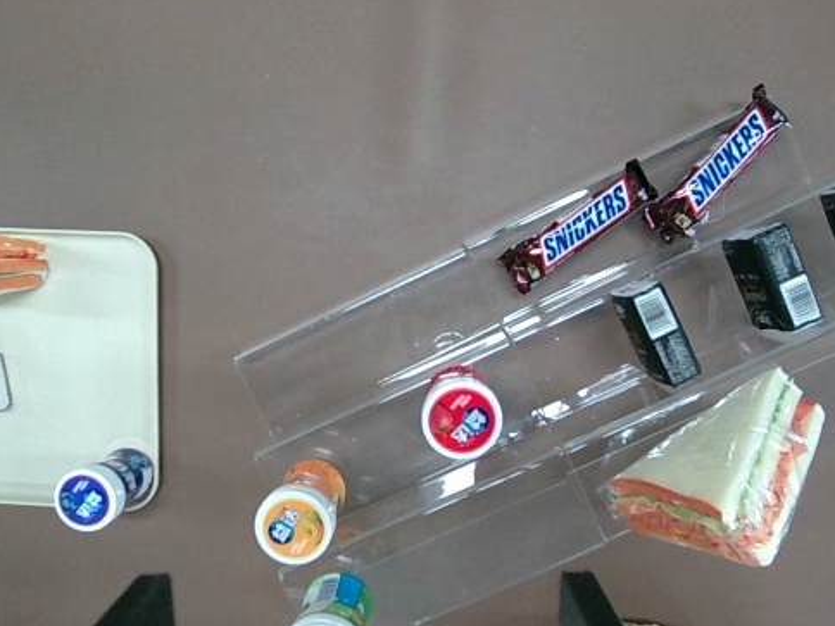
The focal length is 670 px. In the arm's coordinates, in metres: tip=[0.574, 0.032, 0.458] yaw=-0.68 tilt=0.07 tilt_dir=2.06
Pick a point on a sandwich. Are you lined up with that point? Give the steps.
Sandwich: at (715, 488)
Where the gripper would land: (434, 379)
Error right in the picture ≈ 0.162 m
Error up in the picture ≈ -0.051 m
Picture right, in the arm's axes = (cos(yaw), sin(yaw)) = (cos(-0.68), sin(-0.68)) = (0.778, -0.629)
Picture up, in the arm's axes = (-sin(yaw), cos(yaw)) = (0.629, 0.778)
Move = error right × picture right + error up × picture up = 0.162 × (0.778, -0.629) + (-0.051) × (0.629, 0.778) = (0.094, -0.142) m
New position = tip + move = (0.574, 0.032) + (0.094, -0.142) = (0.668, -0.110) m
Length of the move = √(0.094² + (-0.142)²) = 0.170 m
Lined up (within 0.02 m)? 0.170 ≥ 0.02, so no
